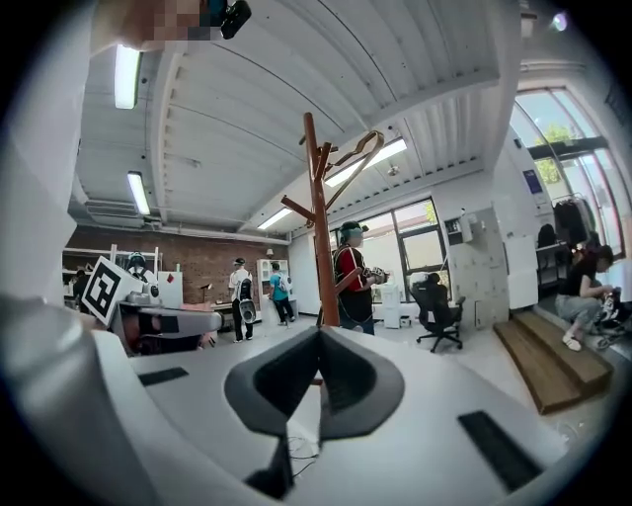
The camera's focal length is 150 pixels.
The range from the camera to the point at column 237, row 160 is 181 centimetres.
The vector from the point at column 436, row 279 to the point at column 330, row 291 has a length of 174 centimetres.
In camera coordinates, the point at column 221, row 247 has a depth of 381 centimetres.
